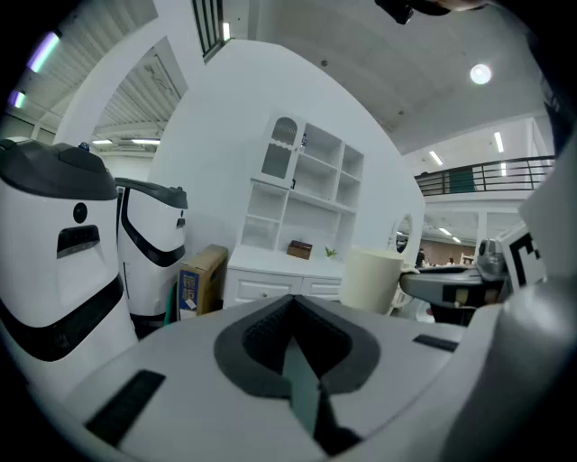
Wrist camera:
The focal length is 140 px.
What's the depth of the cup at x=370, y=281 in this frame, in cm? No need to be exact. 15 cm
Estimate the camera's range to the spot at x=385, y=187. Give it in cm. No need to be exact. 159 cm
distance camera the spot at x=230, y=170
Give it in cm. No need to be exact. 115 cm
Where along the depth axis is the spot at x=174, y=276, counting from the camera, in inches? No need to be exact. 30 in
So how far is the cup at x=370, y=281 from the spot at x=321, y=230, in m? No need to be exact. 1.27 m
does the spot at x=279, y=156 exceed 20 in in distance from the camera Yes
